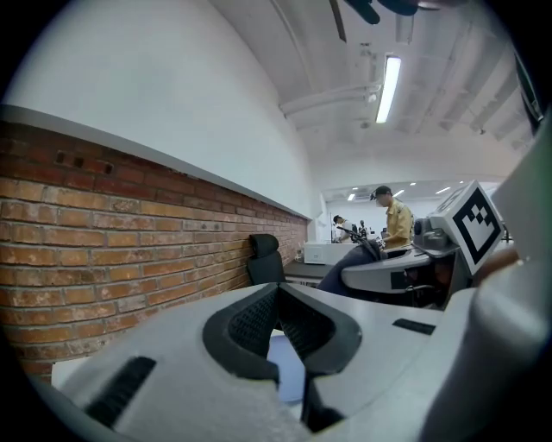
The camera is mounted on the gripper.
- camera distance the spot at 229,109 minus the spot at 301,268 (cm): -78.9
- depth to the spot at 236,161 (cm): 66.8
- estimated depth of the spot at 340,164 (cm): 270.9
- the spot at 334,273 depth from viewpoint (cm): 15.2
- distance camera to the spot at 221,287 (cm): 66.8
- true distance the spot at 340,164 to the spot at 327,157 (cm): 34.8
